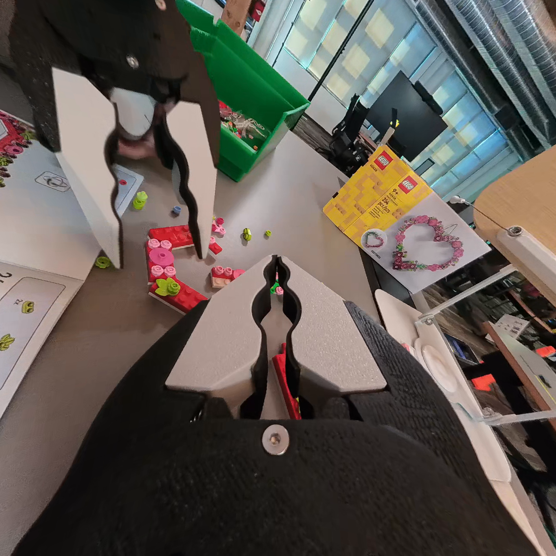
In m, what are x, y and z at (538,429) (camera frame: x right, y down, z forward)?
(1.203, 0.700, 1.076)

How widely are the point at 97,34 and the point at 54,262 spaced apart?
12.3 centimetres

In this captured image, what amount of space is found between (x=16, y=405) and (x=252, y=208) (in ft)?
0.85

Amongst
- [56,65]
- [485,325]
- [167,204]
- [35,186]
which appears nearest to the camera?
[56,65]

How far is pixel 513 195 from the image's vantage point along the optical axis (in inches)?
10.80

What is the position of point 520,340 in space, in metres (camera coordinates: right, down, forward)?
(3.552, 0.918, 3.416)

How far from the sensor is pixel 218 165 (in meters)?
0.30

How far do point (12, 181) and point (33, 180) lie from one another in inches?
0.40

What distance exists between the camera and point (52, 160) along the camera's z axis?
0.563 feet

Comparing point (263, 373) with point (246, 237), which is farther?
point (246, 237)

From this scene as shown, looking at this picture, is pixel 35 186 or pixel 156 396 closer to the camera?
pixel 156 396

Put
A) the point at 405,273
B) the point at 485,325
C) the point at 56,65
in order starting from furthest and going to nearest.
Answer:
the point at 485,325 > the point at 405,273 > the point at 56,65

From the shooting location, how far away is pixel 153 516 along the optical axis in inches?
1.59

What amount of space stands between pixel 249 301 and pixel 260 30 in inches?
231.25

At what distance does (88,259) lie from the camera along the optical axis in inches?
5.72

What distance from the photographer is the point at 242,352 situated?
2.92 inches

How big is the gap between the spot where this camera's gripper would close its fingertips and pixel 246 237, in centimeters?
10.5

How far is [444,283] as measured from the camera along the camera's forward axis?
13.272 feet

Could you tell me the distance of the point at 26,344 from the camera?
0.342 feet

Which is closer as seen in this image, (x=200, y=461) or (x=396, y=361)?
(x=200, y=461)

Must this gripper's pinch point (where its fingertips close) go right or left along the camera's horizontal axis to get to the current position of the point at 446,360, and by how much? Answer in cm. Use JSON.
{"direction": "right", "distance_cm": 25.7}

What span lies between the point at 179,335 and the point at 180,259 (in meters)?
0.12

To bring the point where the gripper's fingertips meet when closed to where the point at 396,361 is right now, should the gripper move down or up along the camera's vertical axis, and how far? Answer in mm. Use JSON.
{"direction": "down", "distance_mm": 39}

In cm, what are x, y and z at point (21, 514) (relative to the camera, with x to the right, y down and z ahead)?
(-9.1, 8.4, 8.3)

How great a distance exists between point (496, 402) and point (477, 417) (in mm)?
3160

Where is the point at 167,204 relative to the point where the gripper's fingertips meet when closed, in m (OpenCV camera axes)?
(-0.102, -0.055, 0.064)

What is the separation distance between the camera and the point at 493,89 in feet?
15.52
